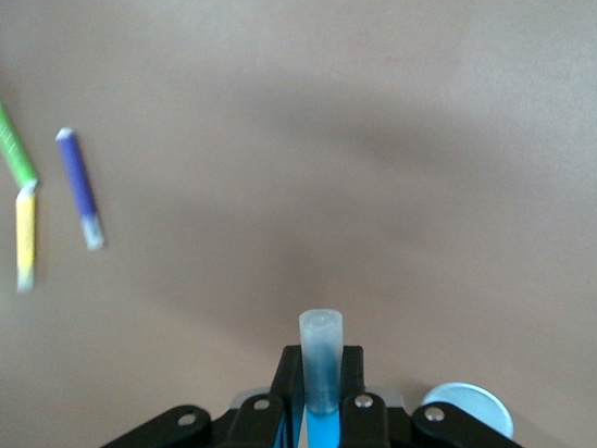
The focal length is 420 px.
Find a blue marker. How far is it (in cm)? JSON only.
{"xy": [76, 171], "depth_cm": 46.6}
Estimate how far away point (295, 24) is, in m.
0.359
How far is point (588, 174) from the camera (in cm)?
31.5
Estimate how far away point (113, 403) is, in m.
0.551
